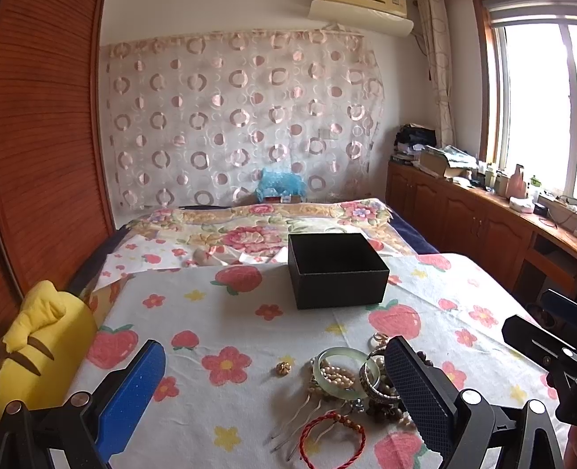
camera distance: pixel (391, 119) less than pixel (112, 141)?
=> no
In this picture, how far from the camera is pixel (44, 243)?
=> 0.64m or so.
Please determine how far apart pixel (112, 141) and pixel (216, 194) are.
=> Approximately 1.02m.
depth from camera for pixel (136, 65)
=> Around 1.61m.
